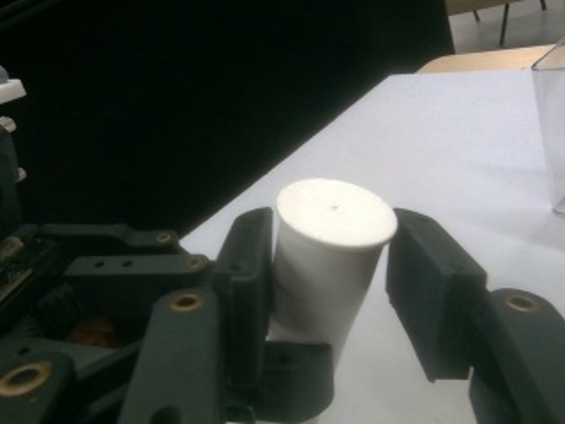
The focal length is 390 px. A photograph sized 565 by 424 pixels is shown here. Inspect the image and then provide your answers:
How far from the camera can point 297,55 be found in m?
1.023

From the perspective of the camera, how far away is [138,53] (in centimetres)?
83.9

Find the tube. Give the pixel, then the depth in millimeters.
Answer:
(329, 257), 82 millimeters

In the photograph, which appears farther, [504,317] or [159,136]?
[159,136]

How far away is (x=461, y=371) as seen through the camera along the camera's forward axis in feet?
0.238

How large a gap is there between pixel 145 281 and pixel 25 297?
3.5 centimetres

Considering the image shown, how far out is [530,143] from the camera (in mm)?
306

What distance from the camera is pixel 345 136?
18.63 inches

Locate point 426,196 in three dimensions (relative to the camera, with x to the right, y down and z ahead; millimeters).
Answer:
(120, -12, 315)

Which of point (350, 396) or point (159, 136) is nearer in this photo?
point (350, 396)

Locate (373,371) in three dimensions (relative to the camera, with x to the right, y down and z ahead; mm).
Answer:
(52, 92, 218)

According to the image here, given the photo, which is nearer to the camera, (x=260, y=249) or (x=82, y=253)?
(x=260, y=249)

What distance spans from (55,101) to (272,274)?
86.0cm

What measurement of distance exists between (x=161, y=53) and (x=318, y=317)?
89.9 centimetres

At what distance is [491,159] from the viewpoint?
31.3 cm

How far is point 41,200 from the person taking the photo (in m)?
0.801

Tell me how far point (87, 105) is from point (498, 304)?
2.950 ft

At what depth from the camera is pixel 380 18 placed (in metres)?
1.136
